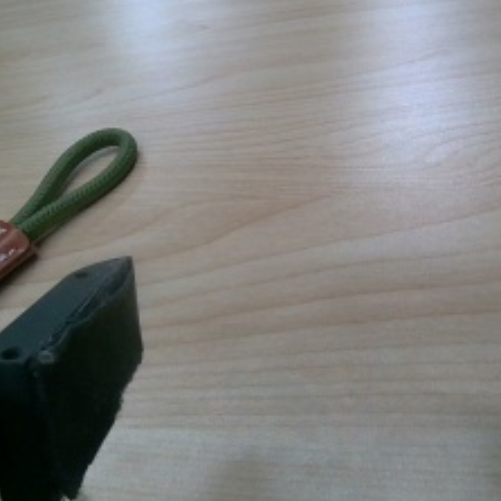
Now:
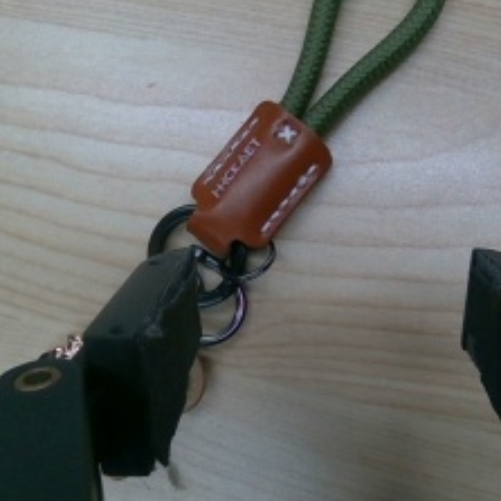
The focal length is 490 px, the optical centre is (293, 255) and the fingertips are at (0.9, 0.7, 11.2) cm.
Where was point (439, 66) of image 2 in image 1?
[126, 197]
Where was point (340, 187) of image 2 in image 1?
[44, 271]
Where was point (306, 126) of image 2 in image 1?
[16, 227]
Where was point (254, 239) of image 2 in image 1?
out of view
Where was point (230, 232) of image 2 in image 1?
out of view
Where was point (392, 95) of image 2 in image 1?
[93, 215]
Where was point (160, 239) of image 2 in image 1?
out of view
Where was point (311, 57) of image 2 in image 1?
[38, 197]
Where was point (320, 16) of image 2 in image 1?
[52, 177]
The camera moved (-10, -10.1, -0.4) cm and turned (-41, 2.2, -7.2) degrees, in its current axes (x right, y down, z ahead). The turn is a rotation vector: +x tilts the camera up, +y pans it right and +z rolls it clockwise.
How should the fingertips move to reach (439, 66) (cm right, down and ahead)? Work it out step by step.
Match in image 1: (126, 197)
Lens distortion: small
Corrected for the turn = (126, 197) rotated by (41, -2.2, 7.2) degrees = (56, -332)
Parallax in y = -332 - 66 = -398 px
Pixels from centre = -332 - 255 = -587 px
Depth = (focal length * move down - pixels from centre * move ahead) / parallax = (490 * (-10.1) - (-587) * (-0.4)) / (-398) = (-4949 - 234.8) / (-398) = -5183.8 / (-398) = 13.0 cm
Right of the camera = (x - centre x) * depth / focal length = (439 - 293) * 13.0 / 490 = 3.9 cm
Down from the camera = (y - centre y) * depth / focal length = (66 - 255) * 13.0 / 490 = -5.0 cm
Offset = (right, down, depth) - fingertips = (3.9, -5.0, 13.0) - (0.9, 0.7, 11.2) = (3.0, -5.7, 1.8) cm
Between the fingers? no
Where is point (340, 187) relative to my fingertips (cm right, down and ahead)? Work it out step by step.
Match in image 1: (44, 271)
Lens distortion: small
Corrected for the turn = (44, 271) rotated by (41, -2.2, 7.2) degrees = (-40, -200)
Parallax in y = -200 - 187 = -387 px
Pixels from centre = -200 - 255 = -455 px
Depth = (focal length * move down - pixels from centre * move ahead) / parallax = (490 * (-10.1) - (-455) * (-0.4)) / (-387) = (-4949 - 182) / (-387) = -5131 / (-387) = 13.3 cm
Right of the camera = (x - centre x) * depth / focal length = (340 - 293) * 13.3 / 490 = 1.3 cm
Down from the camera = (y - centre y) * depth / focal length = (187 - 255) * 13.3 / 490 = -1.8 cm
Offset = (right, down, depth) - fingertips = (1.3, -1.8, 13.3) - (0.9, 0.7, 11.2) = (0.4, -2.5, 2.1) cm
Between the fingers? no
